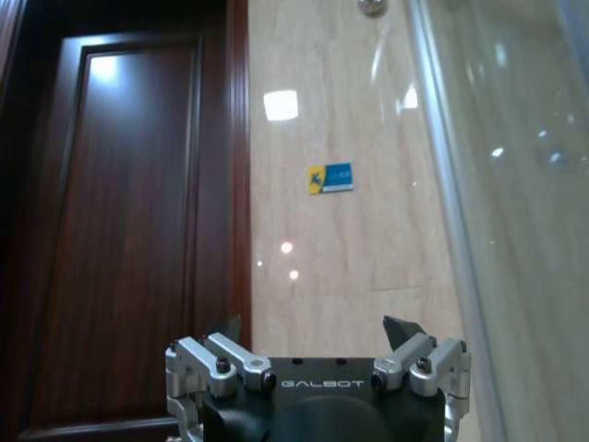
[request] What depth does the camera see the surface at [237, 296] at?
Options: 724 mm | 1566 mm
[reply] 724 mm
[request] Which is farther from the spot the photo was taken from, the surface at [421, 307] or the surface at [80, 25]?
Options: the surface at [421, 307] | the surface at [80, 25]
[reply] the surface at [80, 25]
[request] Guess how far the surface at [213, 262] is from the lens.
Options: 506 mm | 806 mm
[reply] 806 mm
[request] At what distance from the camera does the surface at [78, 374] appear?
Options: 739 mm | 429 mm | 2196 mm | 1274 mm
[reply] 739 mm
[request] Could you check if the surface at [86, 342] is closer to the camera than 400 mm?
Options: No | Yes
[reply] No
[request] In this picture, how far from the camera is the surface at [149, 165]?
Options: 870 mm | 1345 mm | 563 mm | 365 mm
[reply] 870 mm
